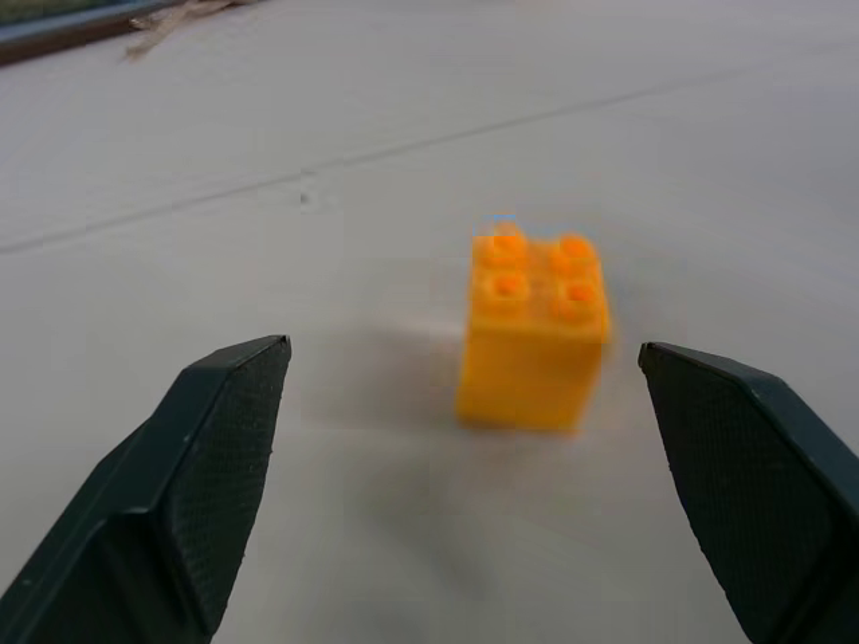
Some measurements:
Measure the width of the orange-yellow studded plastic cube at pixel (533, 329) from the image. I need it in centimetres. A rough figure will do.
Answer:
About 3 centimetres
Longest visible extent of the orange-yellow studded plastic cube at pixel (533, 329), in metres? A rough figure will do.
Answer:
About 0.05 metres
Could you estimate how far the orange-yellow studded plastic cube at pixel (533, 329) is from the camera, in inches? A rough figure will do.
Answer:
About 5 inches
